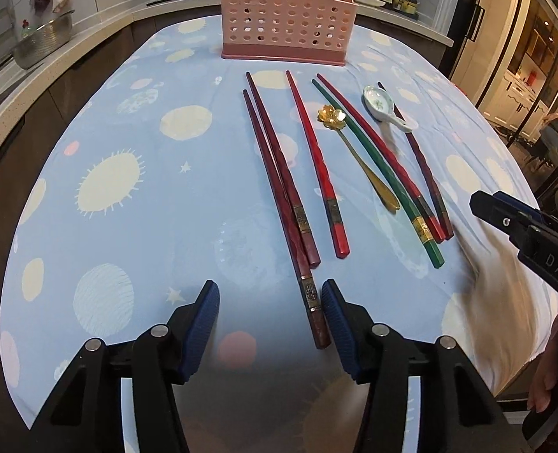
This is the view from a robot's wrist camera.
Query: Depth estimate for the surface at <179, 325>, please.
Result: ~0.080 meters
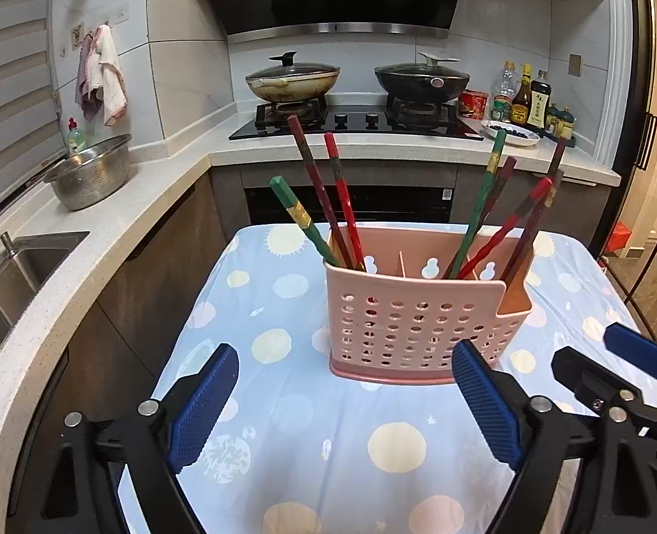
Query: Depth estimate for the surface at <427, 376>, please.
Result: ~0.284 meters
